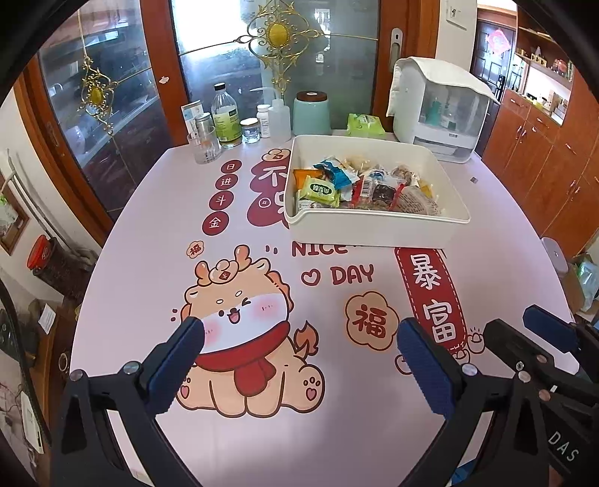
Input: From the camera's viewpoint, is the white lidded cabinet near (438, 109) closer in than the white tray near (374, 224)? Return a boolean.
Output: false
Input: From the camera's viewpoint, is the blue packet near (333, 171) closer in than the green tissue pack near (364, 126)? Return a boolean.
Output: true
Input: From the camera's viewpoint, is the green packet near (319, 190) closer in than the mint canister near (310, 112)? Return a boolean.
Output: true
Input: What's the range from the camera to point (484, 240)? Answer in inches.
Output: 15.0 inches
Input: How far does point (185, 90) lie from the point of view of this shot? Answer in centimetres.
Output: 51.7 centimetres
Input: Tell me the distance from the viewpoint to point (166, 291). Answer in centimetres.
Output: 34.1 centimetres
